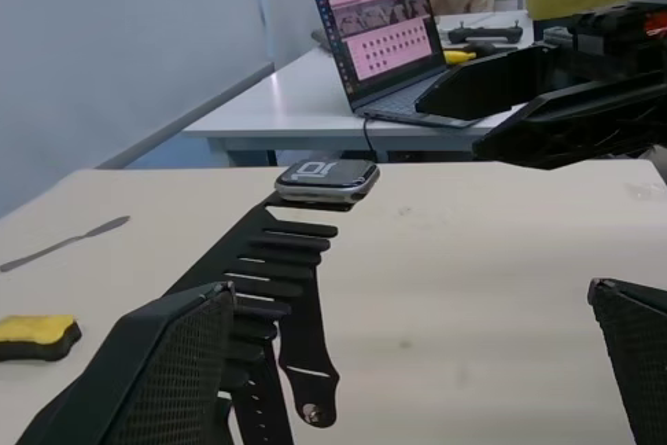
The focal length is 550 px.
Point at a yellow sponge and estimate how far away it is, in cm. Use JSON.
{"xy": [19, 337], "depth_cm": 41.5}
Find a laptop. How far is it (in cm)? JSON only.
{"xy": [379, 22], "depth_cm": 101.4}
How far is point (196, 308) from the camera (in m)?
0.09
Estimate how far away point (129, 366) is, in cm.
6.8
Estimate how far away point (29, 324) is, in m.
0.43
